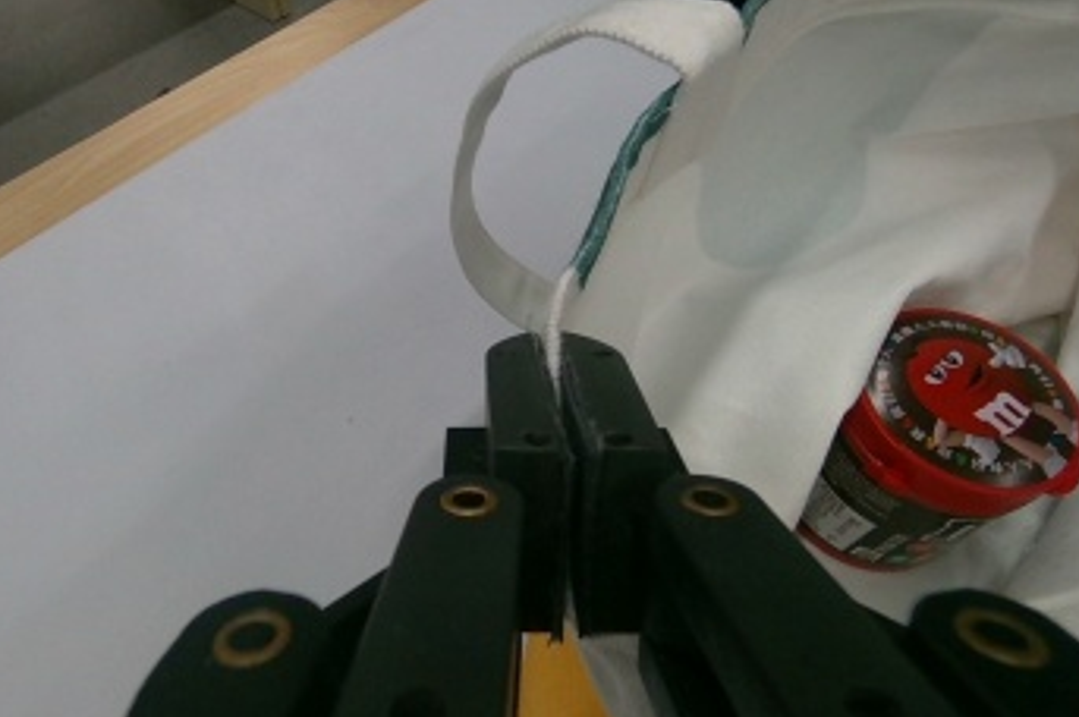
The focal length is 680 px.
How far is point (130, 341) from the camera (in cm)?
30.5
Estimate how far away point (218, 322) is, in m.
0.310
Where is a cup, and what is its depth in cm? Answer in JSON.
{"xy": [951, 432], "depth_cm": 19.2}
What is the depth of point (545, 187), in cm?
35.8
